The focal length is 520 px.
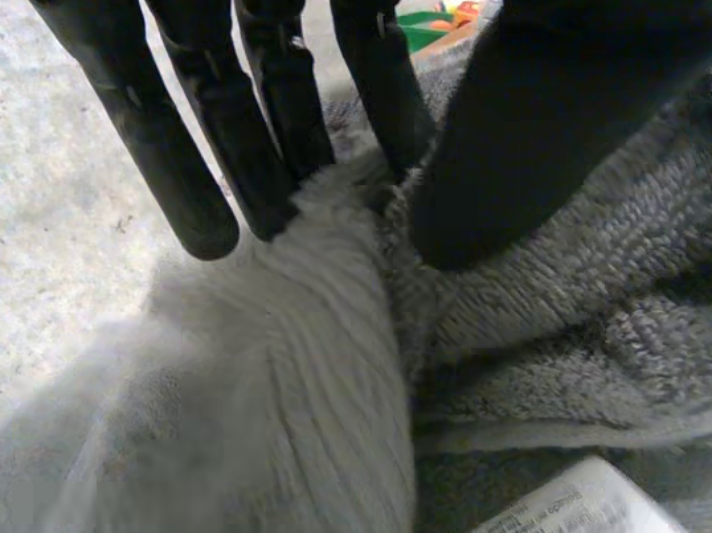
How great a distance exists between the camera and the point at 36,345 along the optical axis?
508mm

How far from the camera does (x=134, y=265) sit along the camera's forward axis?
61.5 centimetres

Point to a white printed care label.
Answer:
(549,527)

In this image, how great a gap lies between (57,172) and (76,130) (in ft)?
0.205

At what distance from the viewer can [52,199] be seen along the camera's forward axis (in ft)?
1.822

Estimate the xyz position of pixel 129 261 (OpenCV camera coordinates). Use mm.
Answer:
(-268, -6, 610)

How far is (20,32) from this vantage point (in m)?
0.572

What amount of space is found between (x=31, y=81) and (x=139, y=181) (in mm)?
157

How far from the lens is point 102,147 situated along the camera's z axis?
61.8 cm

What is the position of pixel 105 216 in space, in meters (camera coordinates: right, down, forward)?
(-0.292, -0.059, 0.600)

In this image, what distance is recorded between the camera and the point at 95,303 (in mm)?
566

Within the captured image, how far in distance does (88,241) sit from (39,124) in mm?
139

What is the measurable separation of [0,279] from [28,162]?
13.3 centimetres

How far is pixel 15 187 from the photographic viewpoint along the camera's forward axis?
20.77 inches

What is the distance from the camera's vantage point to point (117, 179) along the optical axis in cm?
62.4
